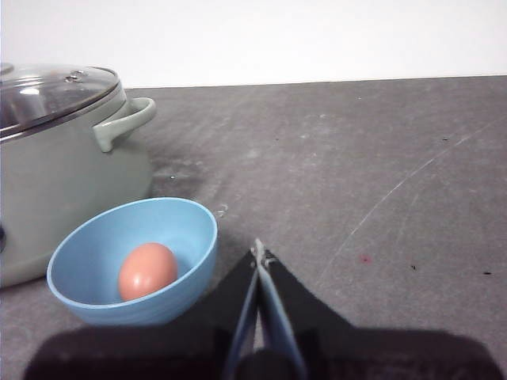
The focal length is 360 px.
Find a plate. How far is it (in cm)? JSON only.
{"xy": [88, 274], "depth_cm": 27.8}
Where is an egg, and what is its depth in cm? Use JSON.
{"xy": [146, 271], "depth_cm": 26.5}
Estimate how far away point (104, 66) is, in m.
0.866
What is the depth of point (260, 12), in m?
0.713
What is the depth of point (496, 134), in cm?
46.4
